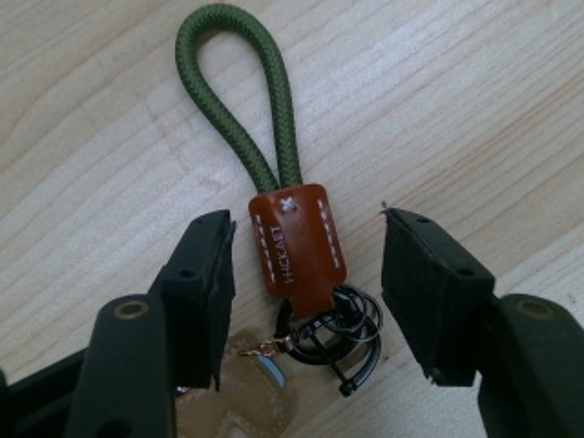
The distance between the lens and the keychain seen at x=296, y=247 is 0.119 meters.
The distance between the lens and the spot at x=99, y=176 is 0.129 meters.
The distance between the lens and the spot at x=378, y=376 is 0.132 meters.
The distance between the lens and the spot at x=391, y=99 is 0.133 meters.
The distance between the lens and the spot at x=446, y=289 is 0.073 meters.
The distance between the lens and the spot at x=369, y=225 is 0.133 meters.
